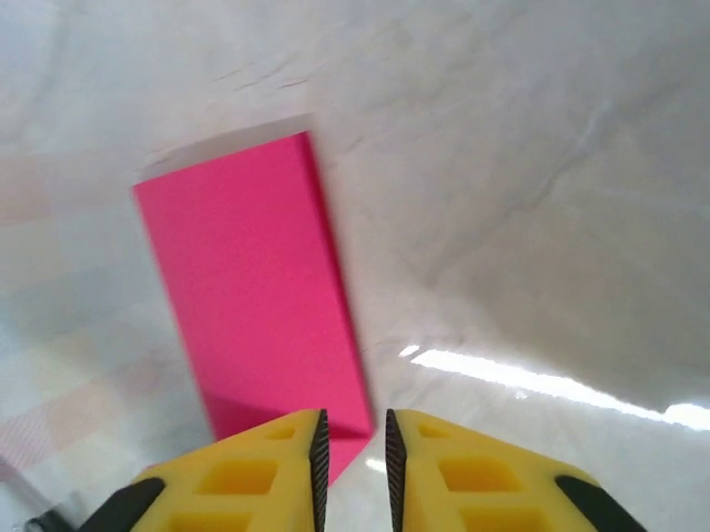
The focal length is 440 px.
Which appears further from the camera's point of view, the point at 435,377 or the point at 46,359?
the point at 46,359

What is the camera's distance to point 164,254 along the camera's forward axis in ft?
0.574

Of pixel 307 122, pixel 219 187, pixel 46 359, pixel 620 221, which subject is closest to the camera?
pixel 620 221

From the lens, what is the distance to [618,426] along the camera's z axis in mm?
97

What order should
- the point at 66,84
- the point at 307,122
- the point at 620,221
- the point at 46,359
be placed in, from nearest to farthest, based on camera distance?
the point at 620,221, the point at 307,122, the point at 66,84, the point at 46,359

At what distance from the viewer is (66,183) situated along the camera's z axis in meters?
0.219

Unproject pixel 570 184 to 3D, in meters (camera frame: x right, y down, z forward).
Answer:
(0.045, -0.017, 0.088)

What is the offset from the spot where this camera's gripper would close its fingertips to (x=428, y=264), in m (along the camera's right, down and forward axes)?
(0.019, -0.036, 0.020)

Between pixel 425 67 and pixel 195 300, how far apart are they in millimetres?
122

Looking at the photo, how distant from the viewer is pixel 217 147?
0.146 meters

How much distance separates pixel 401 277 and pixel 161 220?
0.338 feet

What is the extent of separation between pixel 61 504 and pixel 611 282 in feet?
1.806

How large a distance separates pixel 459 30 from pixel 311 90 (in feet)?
0.140

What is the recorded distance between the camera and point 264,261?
14.2 centimetres

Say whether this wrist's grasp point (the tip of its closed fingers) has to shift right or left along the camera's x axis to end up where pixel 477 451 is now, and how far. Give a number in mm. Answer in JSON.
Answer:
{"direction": "right", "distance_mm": 19}

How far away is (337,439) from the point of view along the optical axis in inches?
5.81

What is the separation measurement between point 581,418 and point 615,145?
62mm

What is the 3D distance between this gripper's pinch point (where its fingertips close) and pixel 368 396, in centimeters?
4.7

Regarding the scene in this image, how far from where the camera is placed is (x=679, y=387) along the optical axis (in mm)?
88

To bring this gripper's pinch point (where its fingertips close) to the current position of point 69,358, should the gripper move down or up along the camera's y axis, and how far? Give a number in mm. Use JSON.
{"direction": "down", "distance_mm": 27}

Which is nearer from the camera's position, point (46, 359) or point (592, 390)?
point (592, 390)

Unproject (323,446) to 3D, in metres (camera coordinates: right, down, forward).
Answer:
(-0.005, 0.034, 0.082)

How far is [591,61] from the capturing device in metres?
0.080

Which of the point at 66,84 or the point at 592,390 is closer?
the point at 592,390

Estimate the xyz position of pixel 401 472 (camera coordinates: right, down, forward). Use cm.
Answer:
(0.8, 3.3, 6.9)

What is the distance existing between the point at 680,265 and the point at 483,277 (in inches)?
1.52

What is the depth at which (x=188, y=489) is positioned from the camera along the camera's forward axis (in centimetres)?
6.1
